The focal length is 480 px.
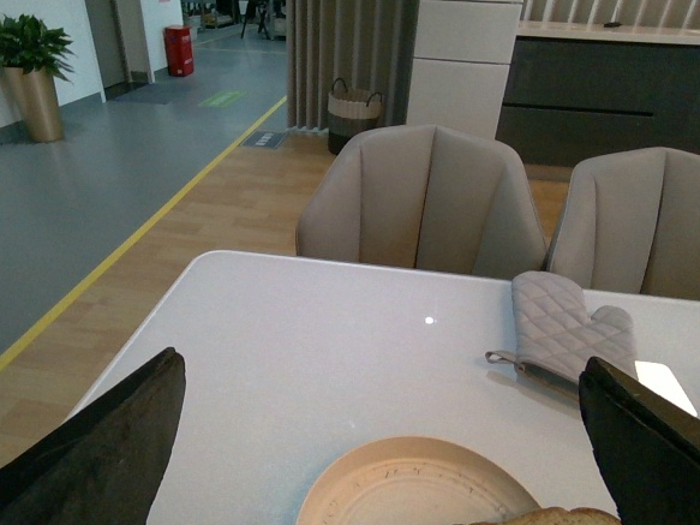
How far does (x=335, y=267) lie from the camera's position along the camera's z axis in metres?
0.84

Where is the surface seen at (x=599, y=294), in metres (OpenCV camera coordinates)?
(0.400, 0.052, 0.774)

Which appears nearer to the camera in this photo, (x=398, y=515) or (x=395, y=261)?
(x=398, y=515)

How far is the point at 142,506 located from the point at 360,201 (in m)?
0.82

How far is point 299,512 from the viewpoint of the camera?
0.43 metres

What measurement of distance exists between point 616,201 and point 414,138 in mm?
387

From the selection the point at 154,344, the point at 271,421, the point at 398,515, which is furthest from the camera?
the point at 154,344

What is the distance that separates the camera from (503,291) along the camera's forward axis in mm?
775

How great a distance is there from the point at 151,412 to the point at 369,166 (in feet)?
2.65

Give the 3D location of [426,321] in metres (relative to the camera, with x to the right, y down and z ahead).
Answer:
(0.111, 0.085, 0.698)

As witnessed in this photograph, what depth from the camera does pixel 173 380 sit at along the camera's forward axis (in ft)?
0.30

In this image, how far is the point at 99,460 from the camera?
6.8cm

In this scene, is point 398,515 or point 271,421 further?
point 271,421

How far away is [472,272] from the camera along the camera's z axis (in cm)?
95.0

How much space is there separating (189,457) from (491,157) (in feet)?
2.24

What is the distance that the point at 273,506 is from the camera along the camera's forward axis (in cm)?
43.9

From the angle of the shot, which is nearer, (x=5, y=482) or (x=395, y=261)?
(x=5, y=482)

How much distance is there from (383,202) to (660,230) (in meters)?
0.51

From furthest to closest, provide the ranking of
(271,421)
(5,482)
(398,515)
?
(271,421) > (398,515) > (5,482)

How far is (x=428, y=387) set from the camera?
22.85 inches

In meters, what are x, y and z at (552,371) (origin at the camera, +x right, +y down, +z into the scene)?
(0.238, 0.128, 0.565)

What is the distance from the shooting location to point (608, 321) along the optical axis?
26.31 inches

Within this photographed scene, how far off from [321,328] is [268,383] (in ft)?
0.41
